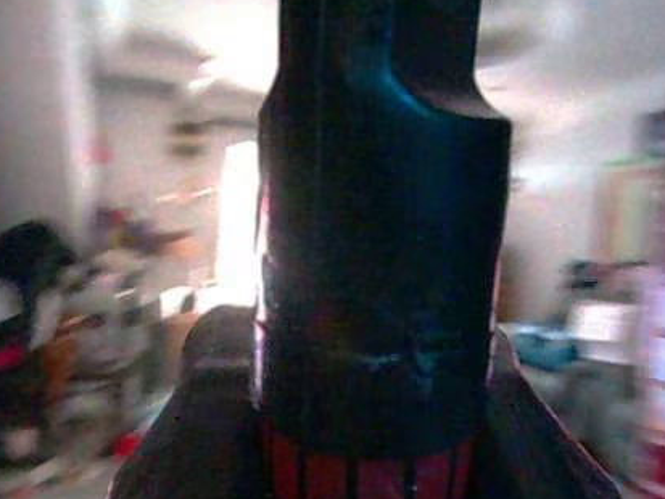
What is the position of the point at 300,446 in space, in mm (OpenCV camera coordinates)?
(-3, 18, 58)

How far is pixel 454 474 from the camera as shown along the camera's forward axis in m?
0.060

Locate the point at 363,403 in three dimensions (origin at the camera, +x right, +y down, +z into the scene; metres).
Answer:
(0.003, 0.013, 0.056)

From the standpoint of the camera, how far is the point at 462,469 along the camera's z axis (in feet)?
0.199

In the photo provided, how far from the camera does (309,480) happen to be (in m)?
0.058

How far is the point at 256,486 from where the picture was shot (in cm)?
5.9

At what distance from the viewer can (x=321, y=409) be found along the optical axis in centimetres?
5.7

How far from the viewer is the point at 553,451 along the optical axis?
0.062 metres

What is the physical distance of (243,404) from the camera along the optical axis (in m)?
0.066

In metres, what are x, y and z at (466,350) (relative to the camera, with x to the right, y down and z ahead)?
(0.012, 0.009, 0.058)

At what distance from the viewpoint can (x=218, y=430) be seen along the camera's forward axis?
2.46 inches

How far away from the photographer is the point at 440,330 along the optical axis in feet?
0.185

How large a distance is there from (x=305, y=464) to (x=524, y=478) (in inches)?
0.79
